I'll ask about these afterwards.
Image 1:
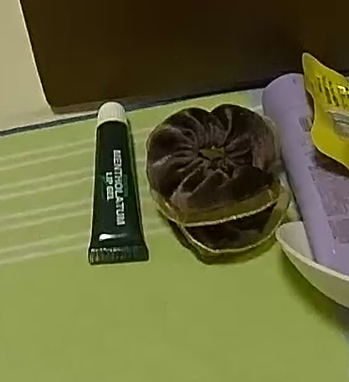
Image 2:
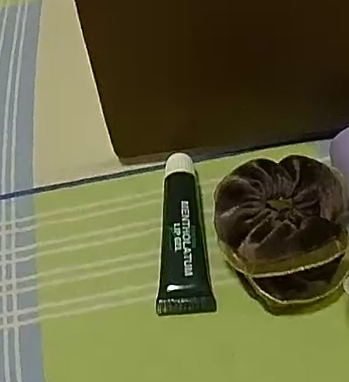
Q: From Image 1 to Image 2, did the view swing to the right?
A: no
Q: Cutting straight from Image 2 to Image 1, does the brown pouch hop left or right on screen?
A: left
